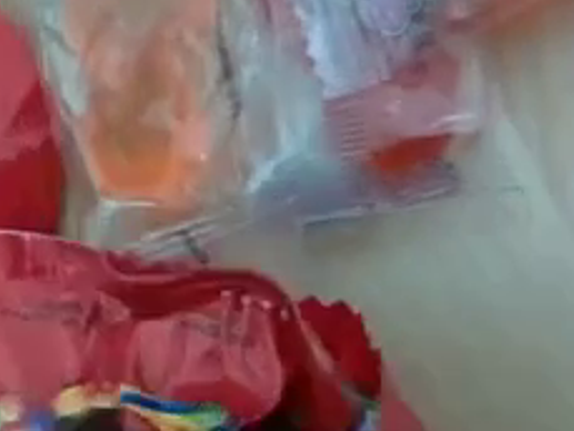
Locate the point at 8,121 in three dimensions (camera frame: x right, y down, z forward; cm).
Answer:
(-4.1, -1.4, 11.6)

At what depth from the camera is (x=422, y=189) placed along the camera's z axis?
112mm

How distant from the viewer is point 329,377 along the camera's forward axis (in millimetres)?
90

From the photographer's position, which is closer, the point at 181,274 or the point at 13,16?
the point at 181,274

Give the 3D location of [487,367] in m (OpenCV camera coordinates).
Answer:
(0.024, 0.019, 0.108)

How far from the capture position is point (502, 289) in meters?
0.109

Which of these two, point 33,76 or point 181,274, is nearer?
point 181,274

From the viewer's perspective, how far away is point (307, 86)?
109mm

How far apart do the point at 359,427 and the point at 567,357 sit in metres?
0.031

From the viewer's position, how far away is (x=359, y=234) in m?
0.113

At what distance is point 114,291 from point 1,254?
18 millimetres

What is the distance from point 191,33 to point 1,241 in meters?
0.039

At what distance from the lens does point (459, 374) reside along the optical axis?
0.108m

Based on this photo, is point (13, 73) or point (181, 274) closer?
point (181, 274)

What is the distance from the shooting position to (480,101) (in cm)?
11.1

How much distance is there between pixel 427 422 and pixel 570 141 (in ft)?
0.128

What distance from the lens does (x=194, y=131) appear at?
11.2cm

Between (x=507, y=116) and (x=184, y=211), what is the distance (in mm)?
43

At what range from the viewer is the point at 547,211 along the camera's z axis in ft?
0.362

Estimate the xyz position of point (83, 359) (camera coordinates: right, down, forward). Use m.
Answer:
(-0.023, 0.016, 0.088)

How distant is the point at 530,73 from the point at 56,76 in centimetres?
6.3
